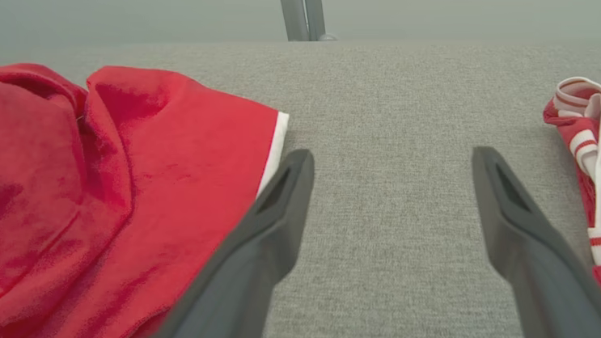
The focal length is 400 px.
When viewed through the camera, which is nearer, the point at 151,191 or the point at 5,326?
the point at 5,326

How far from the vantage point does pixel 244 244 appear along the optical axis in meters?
0.082

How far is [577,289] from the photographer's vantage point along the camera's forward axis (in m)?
0.061

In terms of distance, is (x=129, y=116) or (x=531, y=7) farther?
(x=531, y=7)

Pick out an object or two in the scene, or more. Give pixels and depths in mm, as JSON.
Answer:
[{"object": "red garment", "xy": [40, 185], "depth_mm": 180}]

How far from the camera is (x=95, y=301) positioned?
0.181m

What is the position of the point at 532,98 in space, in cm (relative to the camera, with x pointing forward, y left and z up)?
(27.8, -17.8, 5.3)

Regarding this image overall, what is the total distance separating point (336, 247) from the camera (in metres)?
0.206

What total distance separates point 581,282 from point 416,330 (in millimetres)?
119

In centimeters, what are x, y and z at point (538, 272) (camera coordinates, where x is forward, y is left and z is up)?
(6.6, -4.2, -1.9)

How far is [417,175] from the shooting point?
23.2cm

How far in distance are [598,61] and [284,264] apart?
0.380 m

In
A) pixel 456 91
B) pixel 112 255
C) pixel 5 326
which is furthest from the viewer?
pixel 456 91

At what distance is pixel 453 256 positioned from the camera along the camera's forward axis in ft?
0.623

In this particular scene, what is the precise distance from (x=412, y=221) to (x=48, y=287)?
159 mm

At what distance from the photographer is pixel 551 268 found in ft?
0.213

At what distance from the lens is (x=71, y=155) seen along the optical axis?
211 millimetres

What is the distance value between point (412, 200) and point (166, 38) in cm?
71.5
